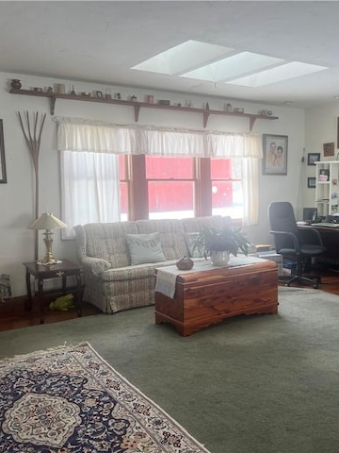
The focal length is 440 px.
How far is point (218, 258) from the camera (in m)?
4.098
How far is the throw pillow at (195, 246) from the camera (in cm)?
533.4
